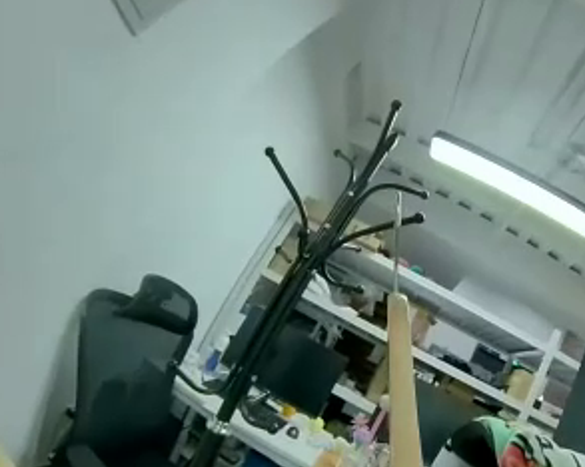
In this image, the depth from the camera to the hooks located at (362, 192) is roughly 693 mm.
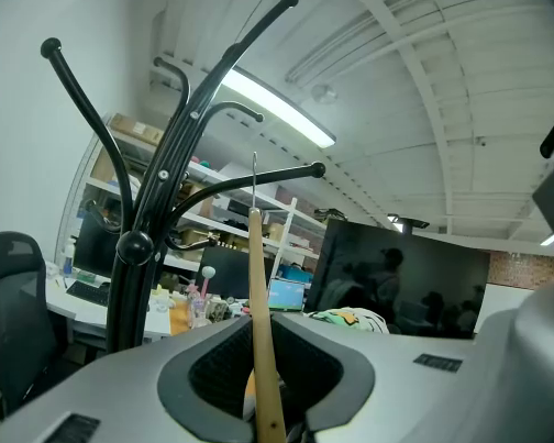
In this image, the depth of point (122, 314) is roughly 142 mm.
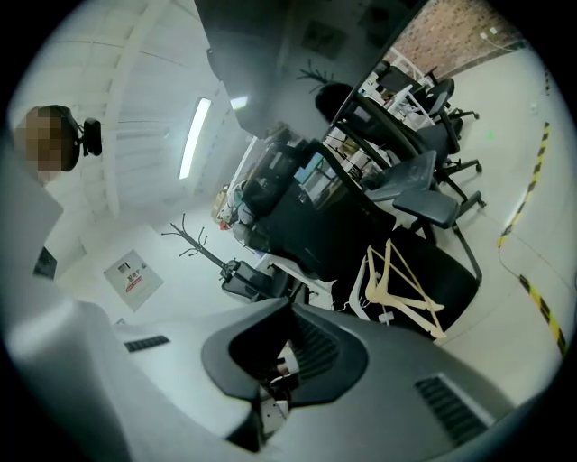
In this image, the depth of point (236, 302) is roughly 1552 mm.
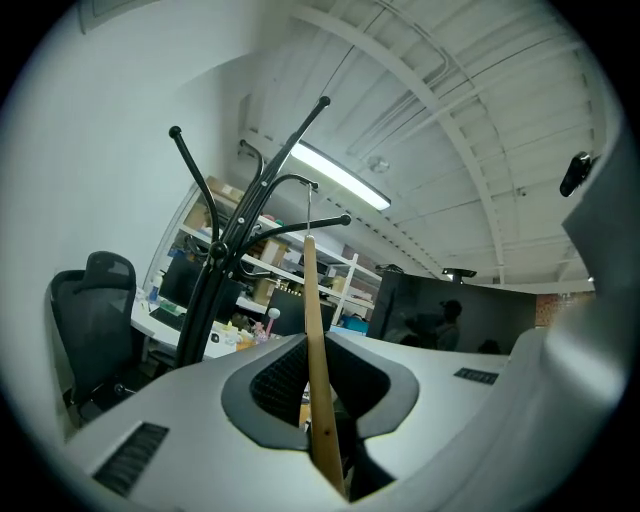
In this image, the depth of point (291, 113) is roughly 1275 mm.
